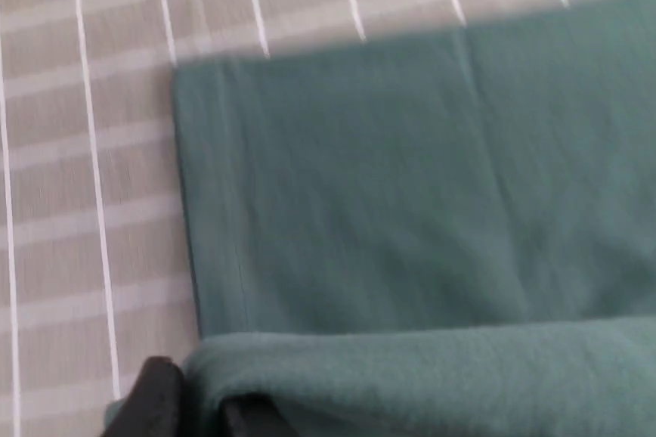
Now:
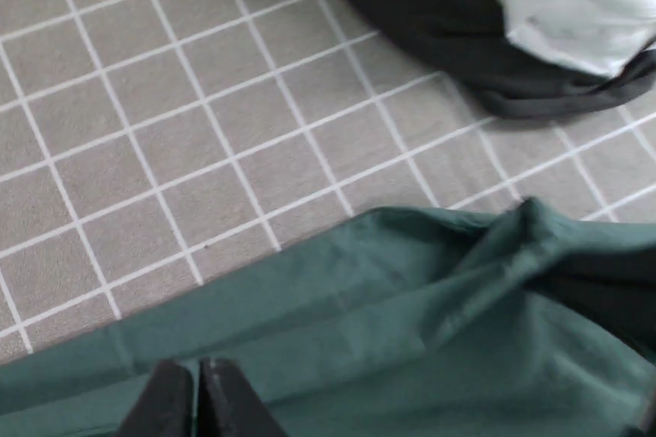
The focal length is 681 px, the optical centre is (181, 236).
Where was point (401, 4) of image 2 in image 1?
out of view
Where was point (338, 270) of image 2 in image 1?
out of view
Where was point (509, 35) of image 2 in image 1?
out of view
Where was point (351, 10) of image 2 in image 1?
out of view
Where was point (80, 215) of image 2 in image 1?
out of view
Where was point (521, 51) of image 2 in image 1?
out of view
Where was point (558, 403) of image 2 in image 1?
out of view
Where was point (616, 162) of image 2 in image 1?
out of view
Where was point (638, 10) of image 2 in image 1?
out of view
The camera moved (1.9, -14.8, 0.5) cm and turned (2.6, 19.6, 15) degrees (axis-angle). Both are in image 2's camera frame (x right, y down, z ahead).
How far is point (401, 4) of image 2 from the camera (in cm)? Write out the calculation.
In image 1: out of view, so can't triangulate
Depth ≈ 38.8 cm
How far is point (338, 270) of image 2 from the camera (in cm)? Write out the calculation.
In image 1: out of view, so can't triangulate
Depth ≈ 35.7 cm
